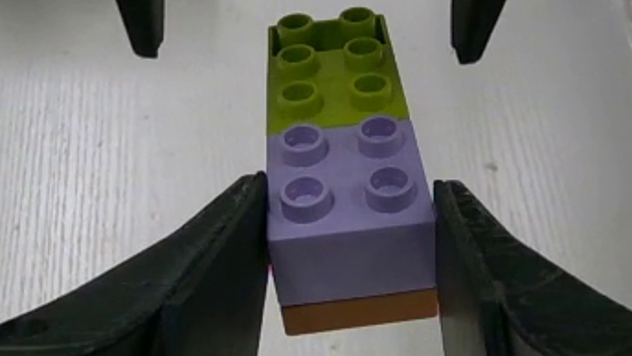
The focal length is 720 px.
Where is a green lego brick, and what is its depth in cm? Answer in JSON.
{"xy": [333, 77], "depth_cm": 17.1}
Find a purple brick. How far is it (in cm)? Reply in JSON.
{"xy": [349, 215], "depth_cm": 13.5}
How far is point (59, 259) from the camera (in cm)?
35.8
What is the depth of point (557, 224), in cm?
40.3
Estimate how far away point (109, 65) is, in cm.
40.3
